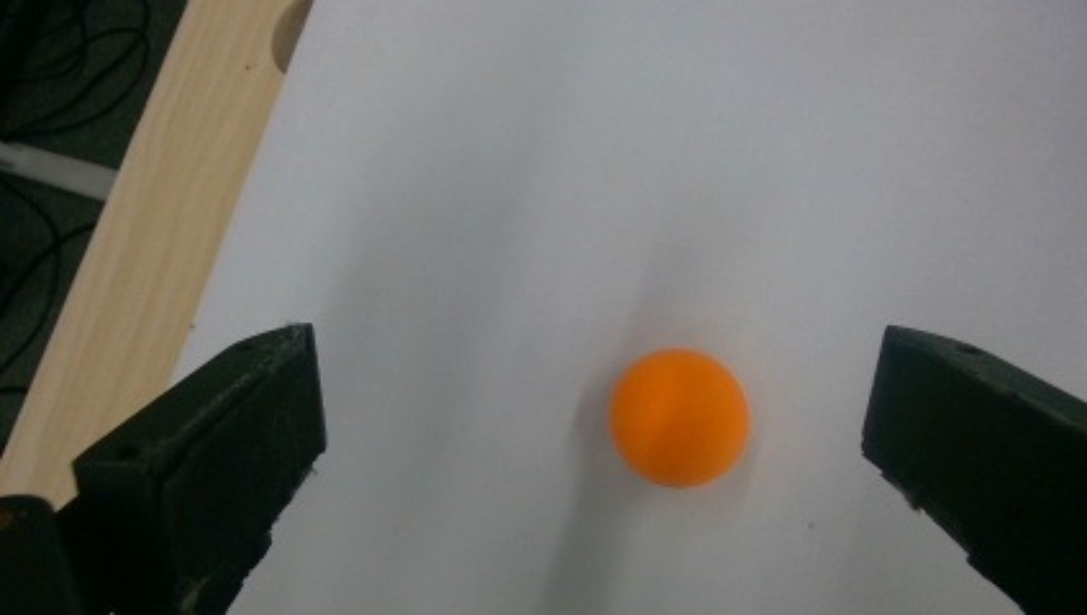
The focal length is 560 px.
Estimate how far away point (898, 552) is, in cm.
16.7
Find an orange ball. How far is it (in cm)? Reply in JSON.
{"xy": [678, 395], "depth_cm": 15.2}
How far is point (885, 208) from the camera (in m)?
0.183
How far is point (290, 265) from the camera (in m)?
0.230
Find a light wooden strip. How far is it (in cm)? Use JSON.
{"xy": [134, 298], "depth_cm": 27.0}
